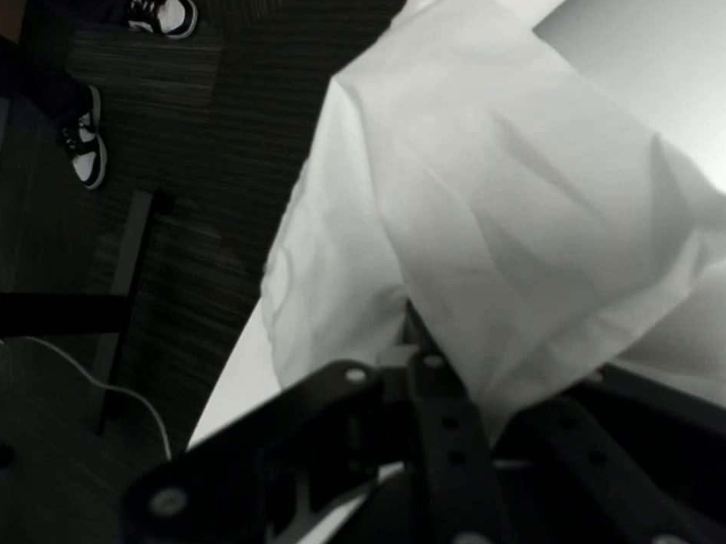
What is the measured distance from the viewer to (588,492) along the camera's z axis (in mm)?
82

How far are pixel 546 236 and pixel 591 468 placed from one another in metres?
0.048

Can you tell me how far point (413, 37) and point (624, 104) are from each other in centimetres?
6.7

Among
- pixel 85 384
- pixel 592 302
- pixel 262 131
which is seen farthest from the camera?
pixel 85 384

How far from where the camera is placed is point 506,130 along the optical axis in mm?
126

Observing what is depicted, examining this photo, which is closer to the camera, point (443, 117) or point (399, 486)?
point (399, 486)

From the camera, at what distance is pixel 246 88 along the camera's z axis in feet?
3.698

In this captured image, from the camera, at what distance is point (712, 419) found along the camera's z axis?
0.356 feet

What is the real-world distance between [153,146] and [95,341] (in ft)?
1.636

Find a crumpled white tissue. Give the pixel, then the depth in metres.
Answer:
[524, 211], 0.120 metres

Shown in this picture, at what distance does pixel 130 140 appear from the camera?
51.13 inches

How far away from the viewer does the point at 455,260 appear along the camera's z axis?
0.125 m

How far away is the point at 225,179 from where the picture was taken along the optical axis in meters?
1.144

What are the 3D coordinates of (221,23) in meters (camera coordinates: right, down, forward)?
(-0.298, -0.524, 1.166)

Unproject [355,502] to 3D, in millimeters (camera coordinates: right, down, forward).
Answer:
(-2, 48, 117)

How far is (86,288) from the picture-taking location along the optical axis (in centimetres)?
135.2

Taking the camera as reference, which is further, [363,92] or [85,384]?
[85,384]

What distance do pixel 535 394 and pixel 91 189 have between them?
1459 mm
